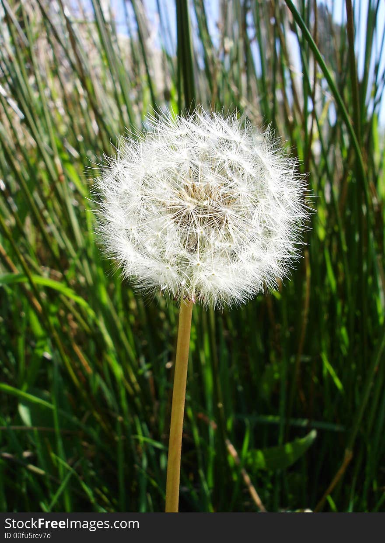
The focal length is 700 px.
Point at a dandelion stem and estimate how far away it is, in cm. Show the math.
Location: (177, 408)
Edges: (170, 511), (185, 302)
Apparent size = √((185 − 170)² + (511 − 302)²) = 210 px
Actual size ≈ 4.5 cm
Distance from the camera = focal length × actual size / apparent size = 700 × 4.5 / 210 = 15.0 cm
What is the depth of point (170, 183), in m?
0.165
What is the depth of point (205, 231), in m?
0.159
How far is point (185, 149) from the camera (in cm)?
16.7
